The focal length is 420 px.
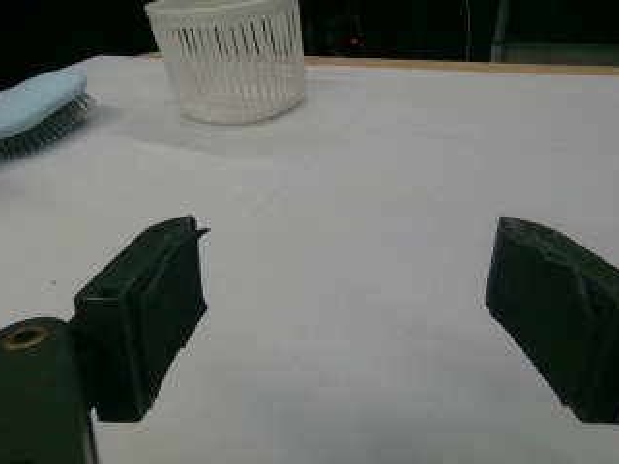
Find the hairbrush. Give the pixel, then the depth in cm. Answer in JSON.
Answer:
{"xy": [18, 111], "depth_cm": 35.9}

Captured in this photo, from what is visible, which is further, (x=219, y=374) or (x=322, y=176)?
(x=322, y=176)

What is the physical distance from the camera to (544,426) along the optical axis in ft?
0.44

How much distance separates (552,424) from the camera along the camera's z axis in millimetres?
135

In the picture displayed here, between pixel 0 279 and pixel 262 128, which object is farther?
pixel 262 128

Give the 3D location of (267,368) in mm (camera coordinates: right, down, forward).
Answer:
(-16, 53, 164)

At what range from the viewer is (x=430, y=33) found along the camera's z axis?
5.370 feet

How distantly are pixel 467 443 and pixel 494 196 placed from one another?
14.9 centimetres

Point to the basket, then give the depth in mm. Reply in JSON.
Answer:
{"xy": [227, 58], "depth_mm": 327}

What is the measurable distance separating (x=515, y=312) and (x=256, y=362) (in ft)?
0.35

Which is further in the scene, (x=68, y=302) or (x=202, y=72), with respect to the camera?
(x=202, y=72)

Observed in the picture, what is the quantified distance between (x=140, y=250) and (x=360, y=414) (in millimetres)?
101

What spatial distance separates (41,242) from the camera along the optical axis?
0.835ft

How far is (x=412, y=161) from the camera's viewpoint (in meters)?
0.28

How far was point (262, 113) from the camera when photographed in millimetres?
362

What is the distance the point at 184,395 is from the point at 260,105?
26.1 cm

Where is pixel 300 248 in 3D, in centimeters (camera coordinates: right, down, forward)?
(-0.4, 0.9, 22.1)

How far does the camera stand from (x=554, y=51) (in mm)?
1459

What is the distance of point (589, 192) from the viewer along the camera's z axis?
0.759 feet
